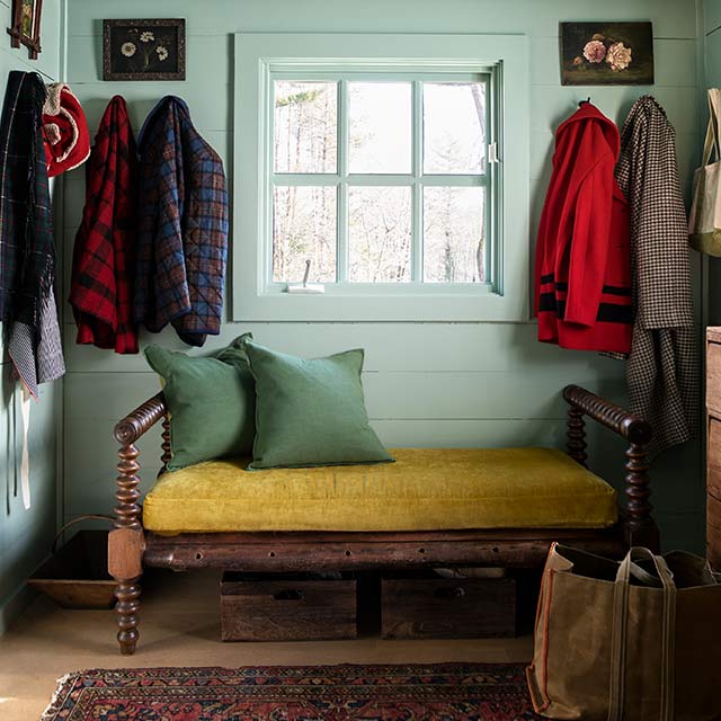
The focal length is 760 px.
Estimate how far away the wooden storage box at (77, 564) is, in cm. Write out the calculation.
Edge pixels: (29, 584), (115, 584)
Actual size: about 32.2 cm
Size in the image = 115 - 29 = 86 px
Distance from the camera = focal length * actual size / size in the image = 760 * 32.2 / 86 = 284.6 cm
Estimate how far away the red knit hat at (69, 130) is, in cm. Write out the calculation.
Edge pixels: (60, 83), (69, 171)
Actual size: about 31.7 cm
Size in the image = sqrt((69 - 60)^2 + (171 - 83)^2) = 88 px
Distance from the camera = focal length * actual size / size in the image = 760 * 31.7 / 88 = 273.8 cm
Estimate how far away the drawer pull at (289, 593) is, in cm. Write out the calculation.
Edge pixels: (272, 594), (305, 594)
Actual size: about 10.7 cm
Size in the image = 305 - 272 = 33 px
Distance from the camera = focal length * actual size / size in the image = 760 * 10.7 / 33 = 246.4 cm
